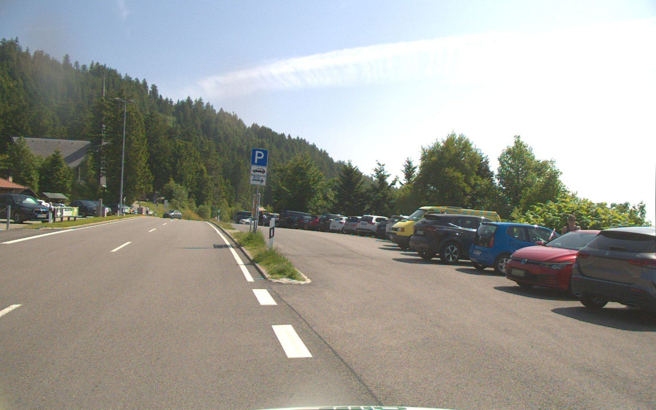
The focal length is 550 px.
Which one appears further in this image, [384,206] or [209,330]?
[384,206]

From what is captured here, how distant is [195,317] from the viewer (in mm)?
7338

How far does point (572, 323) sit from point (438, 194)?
126 feet

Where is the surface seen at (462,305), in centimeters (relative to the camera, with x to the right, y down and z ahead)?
(223, 171, 951)

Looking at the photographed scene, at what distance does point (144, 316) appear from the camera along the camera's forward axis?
287 inches

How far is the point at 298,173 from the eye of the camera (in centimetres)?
7236

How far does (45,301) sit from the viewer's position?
8.09 metres

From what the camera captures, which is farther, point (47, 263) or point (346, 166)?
point (346, 166)

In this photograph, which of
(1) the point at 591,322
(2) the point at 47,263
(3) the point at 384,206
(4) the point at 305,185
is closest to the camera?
(1) the point at 591,322

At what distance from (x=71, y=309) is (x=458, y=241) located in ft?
43.4

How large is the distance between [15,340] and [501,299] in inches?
323

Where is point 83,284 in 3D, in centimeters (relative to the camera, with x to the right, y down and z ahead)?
(-441, 139, 973)

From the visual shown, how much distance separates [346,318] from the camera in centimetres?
755

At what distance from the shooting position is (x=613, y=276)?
9.43 metres

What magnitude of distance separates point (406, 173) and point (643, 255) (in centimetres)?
5435

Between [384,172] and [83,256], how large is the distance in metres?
51.8

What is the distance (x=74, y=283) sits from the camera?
10.0 metres

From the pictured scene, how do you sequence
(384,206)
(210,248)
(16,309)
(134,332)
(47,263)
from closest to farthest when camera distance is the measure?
(134,332)
(16,309)
(47,263)
(210,248)
(384,206)

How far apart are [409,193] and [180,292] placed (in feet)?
143

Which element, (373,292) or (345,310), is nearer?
(345,310)

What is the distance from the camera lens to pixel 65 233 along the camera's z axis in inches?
927

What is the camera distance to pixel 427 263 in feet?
58.1

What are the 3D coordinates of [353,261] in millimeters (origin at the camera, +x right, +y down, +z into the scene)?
(602, 1746, 16840)
